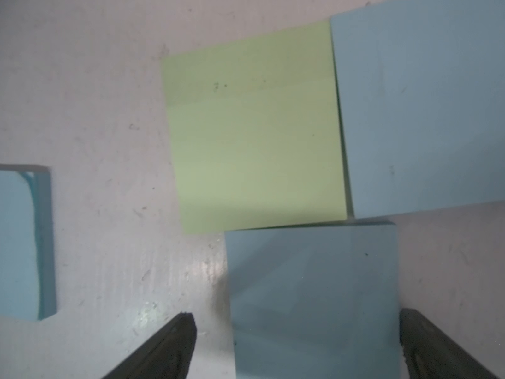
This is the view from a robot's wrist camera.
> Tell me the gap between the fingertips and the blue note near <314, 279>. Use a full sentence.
The distance from the fingertips to the blue note near <314, 279> is 0.8 in.
